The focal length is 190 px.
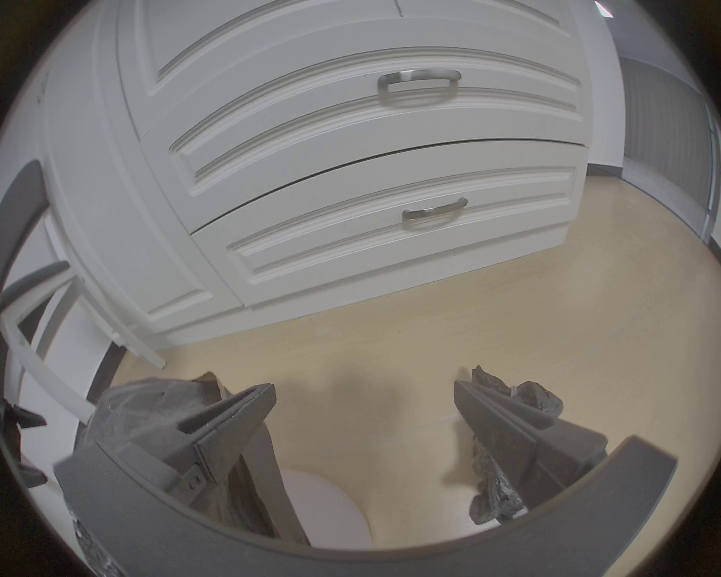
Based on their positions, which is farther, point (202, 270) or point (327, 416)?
point (202, 270)

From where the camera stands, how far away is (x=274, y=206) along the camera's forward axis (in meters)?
0.258

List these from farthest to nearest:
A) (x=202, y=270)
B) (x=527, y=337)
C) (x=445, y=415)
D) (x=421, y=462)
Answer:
1. (x=202, y=270)
2. (x=527, y=337)
3. (x=445, y=415)
4. (x=421, y=462)

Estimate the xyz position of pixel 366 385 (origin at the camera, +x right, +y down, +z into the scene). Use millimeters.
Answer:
(10, 150, 284)

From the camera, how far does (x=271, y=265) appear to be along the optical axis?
0.326m

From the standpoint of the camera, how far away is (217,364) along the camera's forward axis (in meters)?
0.385

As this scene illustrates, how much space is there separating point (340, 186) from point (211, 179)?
0.620 feet

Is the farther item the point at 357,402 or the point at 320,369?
the point at 320,369

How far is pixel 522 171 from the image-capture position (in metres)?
0.241

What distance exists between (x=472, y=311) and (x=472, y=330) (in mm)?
41

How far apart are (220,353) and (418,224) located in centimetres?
52.7

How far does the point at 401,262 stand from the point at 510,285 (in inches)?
9.30

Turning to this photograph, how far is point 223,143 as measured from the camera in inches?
7.32

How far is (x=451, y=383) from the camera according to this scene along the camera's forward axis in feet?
0.820

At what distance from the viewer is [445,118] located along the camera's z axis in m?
0.194

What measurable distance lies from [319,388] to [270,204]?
297mm

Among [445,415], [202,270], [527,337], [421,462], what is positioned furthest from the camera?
[202,270]

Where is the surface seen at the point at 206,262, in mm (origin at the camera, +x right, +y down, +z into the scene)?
(-283, -49, 299)

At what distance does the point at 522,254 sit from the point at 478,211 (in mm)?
206

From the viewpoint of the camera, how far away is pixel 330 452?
22.1 cm

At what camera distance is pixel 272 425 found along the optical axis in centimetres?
26.5

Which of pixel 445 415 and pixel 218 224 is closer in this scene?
pixel 445 415

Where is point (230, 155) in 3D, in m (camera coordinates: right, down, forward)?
(-0.175, -0.179, 0.199)
